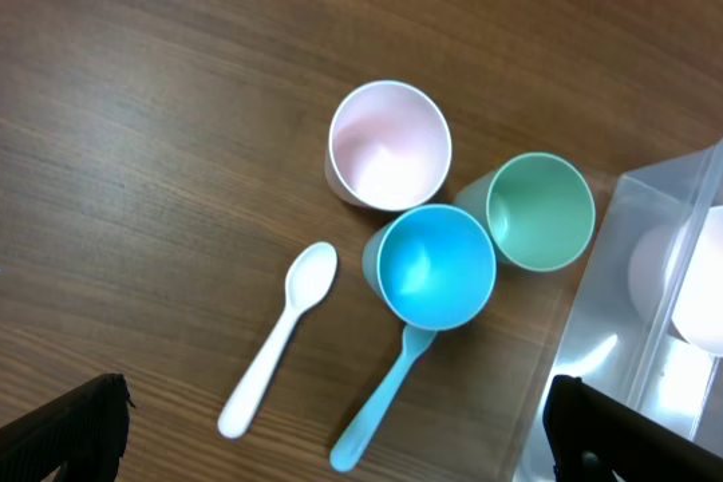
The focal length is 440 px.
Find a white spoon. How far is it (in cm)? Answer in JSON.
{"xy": [309, 276], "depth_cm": 32.7}
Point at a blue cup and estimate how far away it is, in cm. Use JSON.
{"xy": [429, 259], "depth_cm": 33.6}
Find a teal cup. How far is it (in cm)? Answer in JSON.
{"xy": [530, 201], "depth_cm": 33.3}
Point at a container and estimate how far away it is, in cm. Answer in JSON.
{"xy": [696, 390], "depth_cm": 39.2}
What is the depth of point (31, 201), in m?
0.301
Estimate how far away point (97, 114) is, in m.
0.310
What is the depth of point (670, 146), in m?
0.393
